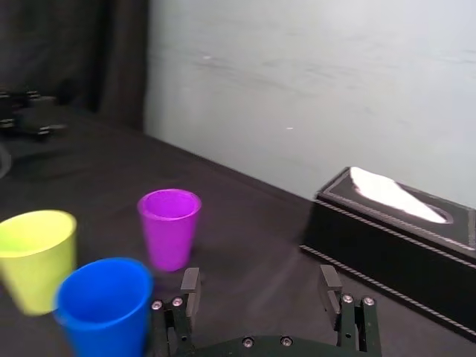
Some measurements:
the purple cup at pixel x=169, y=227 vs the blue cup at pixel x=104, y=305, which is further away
The purple cup
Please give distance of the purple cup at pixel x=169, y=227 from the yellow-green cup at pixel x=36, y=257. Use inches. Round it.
5in
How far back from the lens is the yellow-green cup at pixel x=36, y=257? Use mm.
236mm
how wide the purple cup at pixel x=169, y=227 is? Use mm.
60mm
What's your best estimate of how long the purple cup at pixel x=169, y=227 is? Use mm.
96mm
